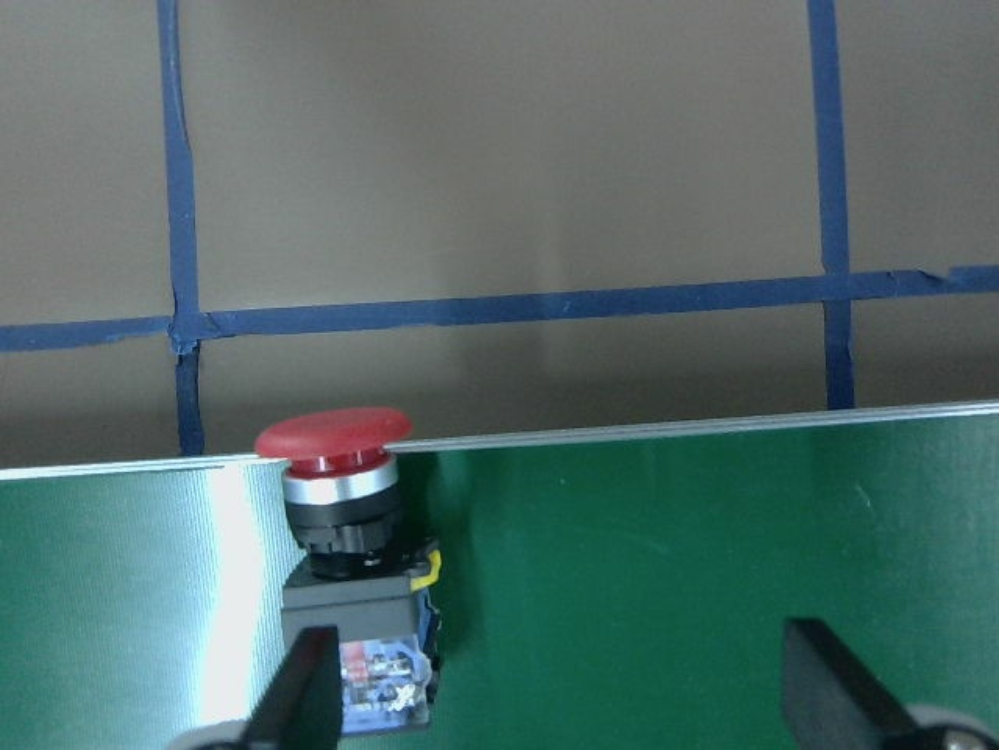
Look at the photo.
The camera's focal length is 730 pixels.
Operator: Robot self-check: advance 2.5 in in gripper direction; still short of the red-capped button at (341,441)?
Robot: nope
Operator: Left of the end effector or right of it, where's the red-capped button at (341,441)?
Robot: left
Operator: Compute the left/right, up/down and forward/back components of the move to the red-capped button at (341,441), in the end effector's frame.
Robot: left by 2.2 in; up by 1.4 in; forward by 1.5 in
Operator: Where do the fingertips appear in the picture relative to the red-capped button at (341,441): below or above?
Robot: below
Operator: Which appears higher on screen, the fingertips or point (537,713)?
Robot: the fingertips
